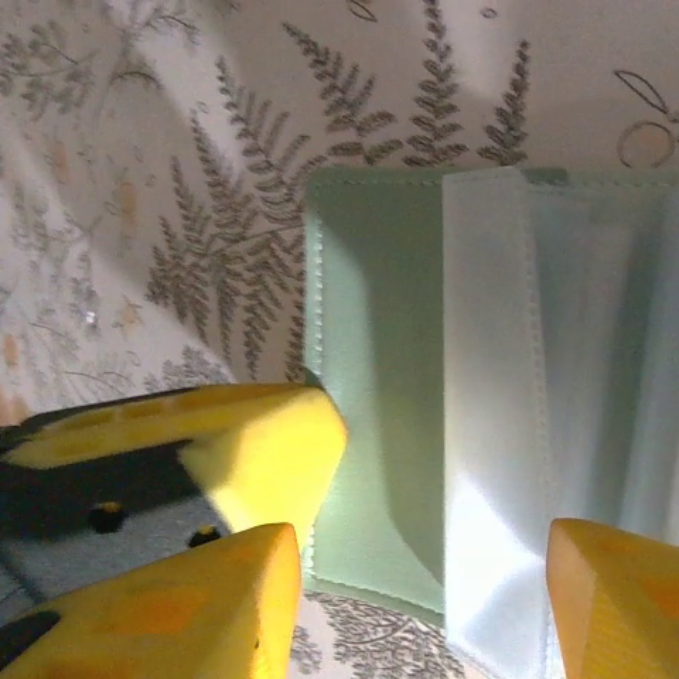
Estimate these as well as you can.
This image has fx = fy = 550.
Operator: Move the end effector until it points at the card holder at pixel x=374, y=379 — how far in each direction, sideways and vertical (cm)?
Robot: 1.1 centimetres to the left, 0.8 centimetres up
Operator: Move the end effector until it points at the credit cards at pixel x=625, y=382 — how far in each direction, sideways and vertical (cm)?
Robot: 3.5 centimetres to the right, 2.4 centimetres up
Operator: how far ahead along the gripper direction is the card holder at pixel x=374, y=379
Answer in cm.
Robot: Approximately 4.5 centimetres
Operator: How much approach distance remains between the fingertips and the credit cards at pixel x=625, y=382 (cm)?
Robot: Approximately 1.4 centimetres
